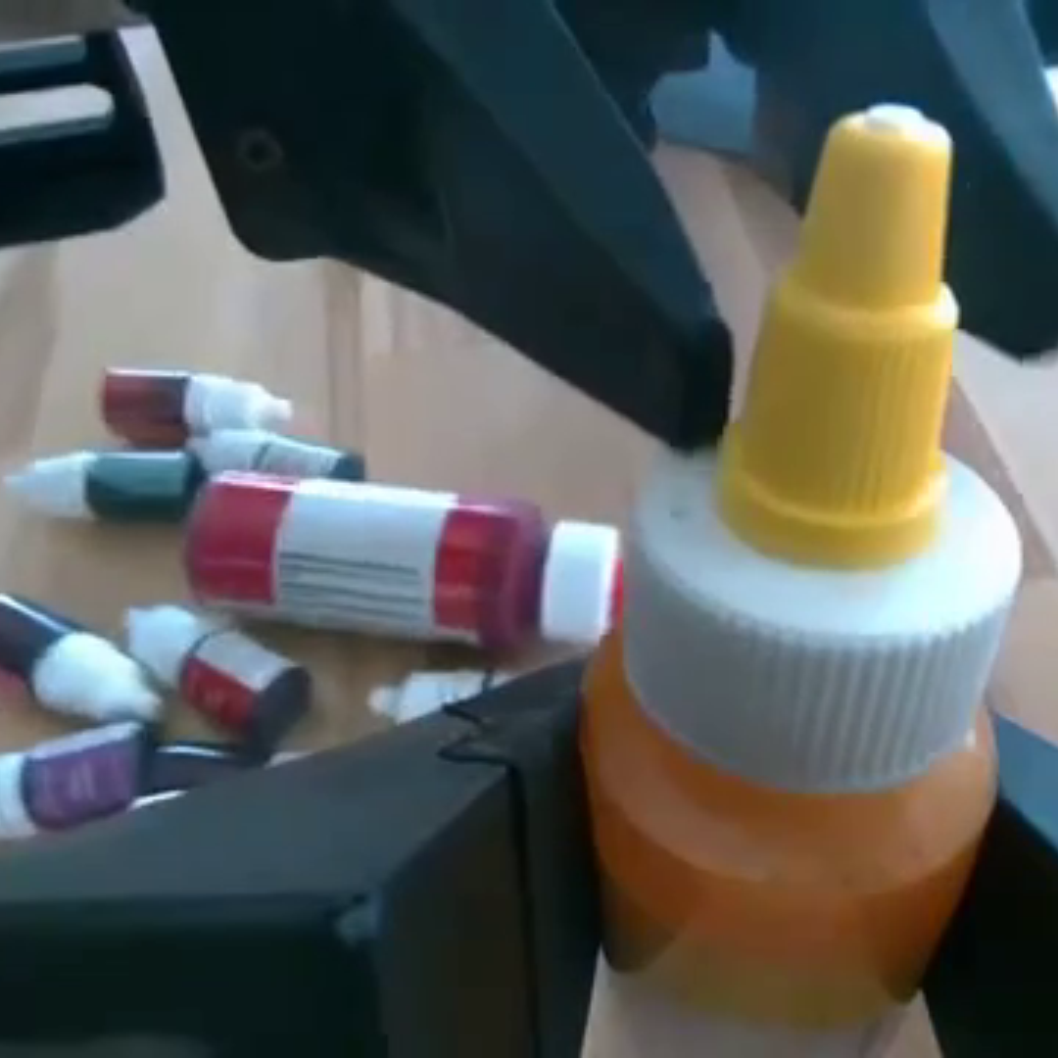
Input: If the camera had to face away from the orange bottle seen at (786, 736), which way would it rotate, right or left?
Output: left
Input: In standard image coordinates, where y grows downward, which of the yellow cap seen at (833, 468) or the orange bottle seen at (786, 736) has the smaller y value?
Output: the yellow cap
Input: If a banner gradually covered the image from the bottom up, which of the orange bottle seen at (786, 736) or the yellow cap seen at (833, 468) would be hidden first?
Output: the orange bottle
